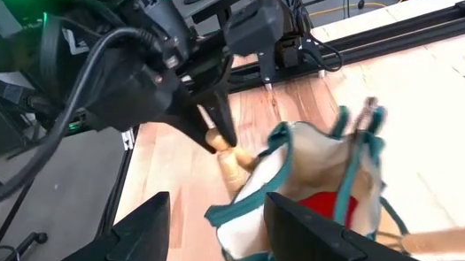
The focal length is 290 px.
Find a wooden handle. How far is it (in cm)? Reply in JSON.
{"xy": [452, 241], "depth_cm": 31.7}
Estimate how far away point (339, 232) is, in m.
0.071
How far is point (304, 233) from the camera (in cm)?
7.5
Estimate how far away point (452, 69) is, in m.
0.479
